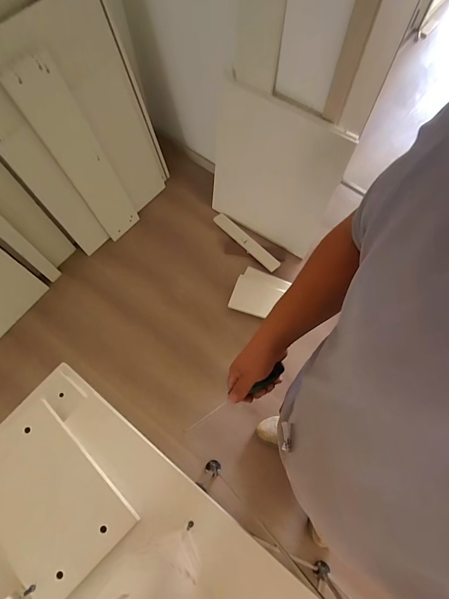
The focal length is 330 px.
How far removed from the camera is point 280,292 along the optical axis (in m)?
1.65

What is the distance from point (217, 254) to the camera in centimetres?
187.2

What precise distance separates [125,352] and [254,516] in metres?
0.90

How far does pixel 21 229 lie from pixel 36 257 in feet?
0.52

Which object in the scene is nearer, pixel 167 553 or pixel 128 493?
pixel 167 553

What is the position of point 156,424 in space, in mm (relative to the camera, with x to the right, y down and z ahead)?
(-306, 562, 1455)

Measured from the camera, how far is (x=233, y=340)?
1.57 metres

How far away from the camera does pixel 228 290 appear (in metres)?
1.78

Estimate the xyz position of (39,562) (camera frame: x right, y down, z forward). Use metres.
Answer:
(-0.315, 0.449, 0.544)

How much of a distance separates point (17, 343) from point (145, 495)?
1376mm

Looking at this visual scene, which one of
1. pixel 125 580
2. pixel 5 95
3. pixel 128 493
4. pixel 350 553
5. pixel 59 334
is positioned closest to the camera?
pixel 350 553

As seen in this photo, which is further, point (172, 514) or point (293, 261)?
point (293, 261)

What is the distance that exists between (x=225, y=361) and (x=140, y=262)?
0.67 meters

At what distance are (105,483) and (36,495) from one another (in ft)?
0.40

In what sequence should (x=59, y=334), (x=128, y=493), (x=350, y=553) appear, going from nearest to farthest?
(x=350, y=553) → (x=128, y=493) → (x=59, y=334)

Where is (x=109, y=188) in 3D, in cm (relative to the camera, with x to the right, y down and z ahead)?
(-62.1, -59.2, 185.4)

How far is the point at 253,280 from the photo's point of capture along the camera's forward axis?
5.624 ft

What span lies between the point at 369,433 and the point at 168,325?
1362 millimetres

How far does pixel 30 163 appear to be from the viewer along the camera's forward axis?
1.56 meters

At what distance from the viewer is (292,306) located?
54.4 cm

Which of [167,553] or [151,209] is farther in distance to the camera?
[151,209]

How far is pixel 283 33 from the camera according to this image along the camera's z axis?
1.53 m

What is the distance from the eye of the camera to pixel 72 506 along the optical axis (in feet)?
1.87
